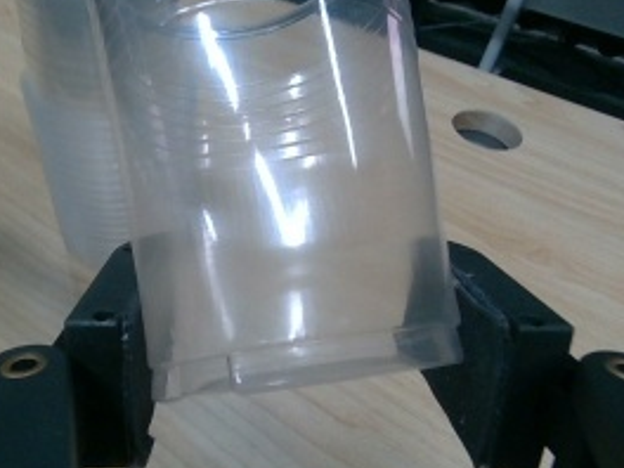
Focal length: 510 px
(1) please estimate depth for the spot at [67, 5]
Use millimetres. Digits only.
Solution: 160
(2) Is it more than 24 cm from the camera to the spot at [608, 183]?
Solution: Yes.
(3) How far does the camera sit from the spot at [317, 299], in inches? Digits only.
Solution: 3.0
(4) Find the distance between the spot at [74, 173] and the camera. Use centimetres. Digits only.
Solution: 20.0
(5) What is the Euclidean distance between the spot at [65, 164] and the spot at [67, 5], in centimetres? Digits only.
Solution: 6.3
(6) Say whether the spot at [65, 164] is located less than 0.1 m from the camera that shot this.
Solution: No.
